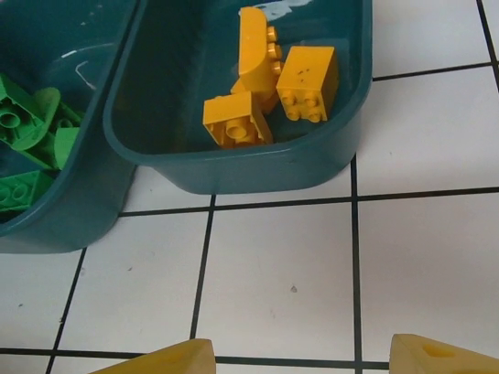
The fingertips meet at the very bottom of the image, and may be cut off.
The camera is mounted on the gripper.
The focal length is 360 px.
Query: how far are the fingertips from the green-brick container at column 74, row 215? Roughly is fine. Answer in a sentence.
Result: That's about 8 inches.
Query: Which way and how far, on each of its three axes, should the hand travel to reach the yellow-brick container at column 276, row 175? Roughly is fine. Answer in a sentence.
Result: The move is 0 inches to the left, 0 inches up and 5 inches forward.
